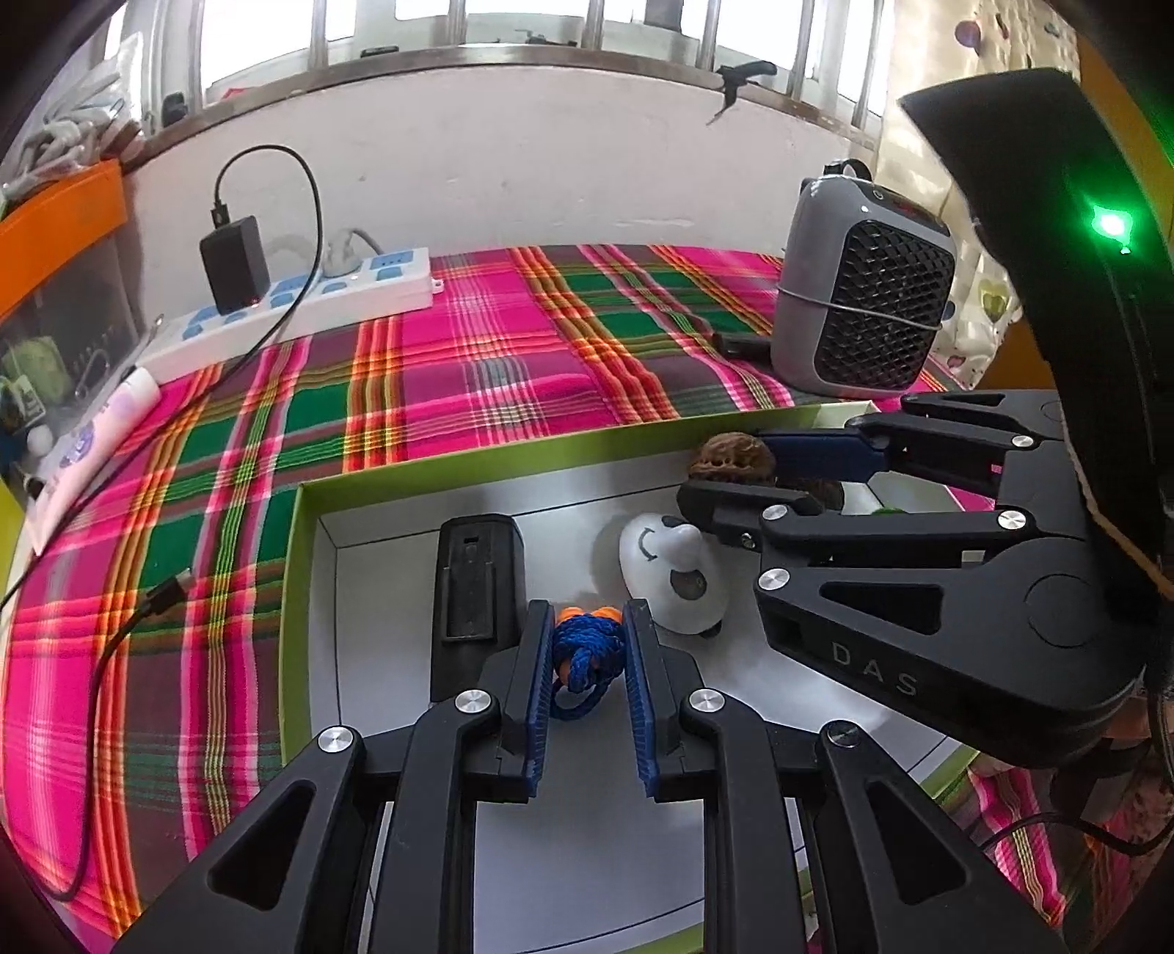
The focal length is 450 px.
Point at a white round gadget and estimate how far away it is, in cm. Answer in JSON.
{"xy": [666, 558], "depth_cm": 13.1}
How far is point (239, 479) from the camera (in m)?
0.17
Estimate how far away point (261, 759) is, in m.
0.09
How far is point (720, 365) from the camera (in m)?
0.24
